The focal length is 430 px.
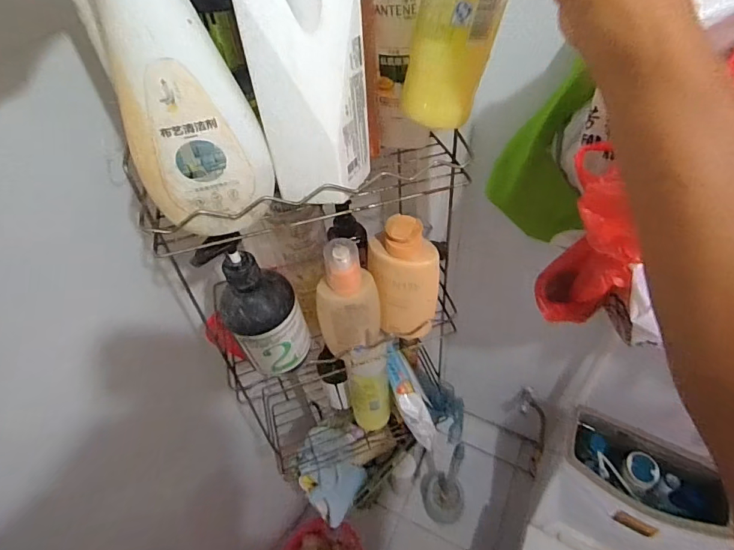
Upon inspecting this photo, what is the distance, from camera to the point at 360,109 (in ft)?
1.085

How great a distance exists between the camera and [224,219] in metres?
0.332

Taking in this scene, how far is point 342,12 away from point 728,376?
0.297m

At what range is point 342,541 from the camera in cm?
136.1

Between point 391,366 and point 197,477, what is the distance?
686 millimetres

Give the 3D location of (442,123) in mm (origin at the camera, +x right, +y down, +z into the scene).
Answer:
(61, -121, 332)

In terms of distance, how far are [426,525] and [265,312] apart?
4.554 feet

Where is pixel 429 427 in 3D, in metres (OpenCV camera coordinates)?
(0.093, 0.221, 0.638)

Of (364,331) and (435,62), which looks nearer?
(435,62)

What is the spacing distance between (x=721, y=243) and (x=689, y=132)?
51 mm

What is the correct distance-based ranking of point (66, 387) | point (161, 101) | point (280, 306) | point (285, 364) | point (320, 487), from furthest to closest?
1. point (320, 487)
2. point (66, 387)
3. point (285, 364)
4. point (280, 306)
5. point (161, 101)

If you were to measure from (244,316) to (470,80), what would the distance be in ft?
0.938

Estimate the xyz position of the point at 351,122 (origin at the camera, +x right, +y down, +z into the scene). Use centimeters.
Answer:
(-1.1, -11.7, 32.4)

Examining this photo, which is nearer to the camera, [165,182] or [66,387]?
[165,182]

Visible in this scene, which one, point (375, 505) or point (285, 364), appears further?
point (375, 505)

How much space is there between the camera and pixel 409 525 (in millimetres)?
1511

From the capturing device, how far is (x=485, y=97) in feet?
2.313

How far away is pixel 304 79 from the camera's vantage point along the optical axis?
0.283 m

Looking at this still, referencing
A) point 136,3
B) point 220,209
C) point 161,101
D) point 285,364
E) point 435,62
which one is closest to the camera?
point 136,3

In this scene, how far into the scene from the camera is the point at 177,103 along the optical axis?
0.881 feet

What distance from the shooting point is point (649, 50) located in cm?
17.9

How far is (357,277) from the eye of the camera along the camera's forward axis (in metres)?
0.415

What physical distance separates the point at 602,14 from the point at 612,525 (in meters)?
1.144
